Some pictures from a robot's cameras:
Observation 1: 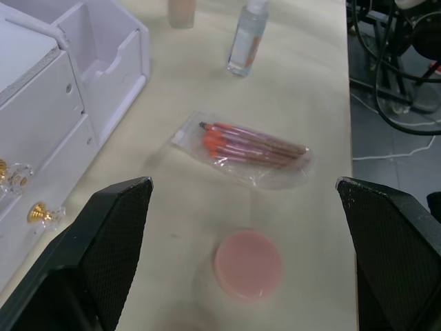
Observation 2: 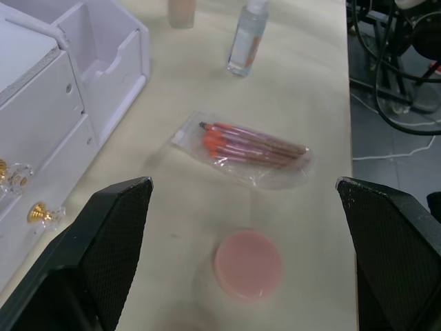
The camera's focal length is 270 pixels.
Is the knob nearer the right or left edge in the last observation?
left

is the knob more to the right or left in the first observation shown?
left

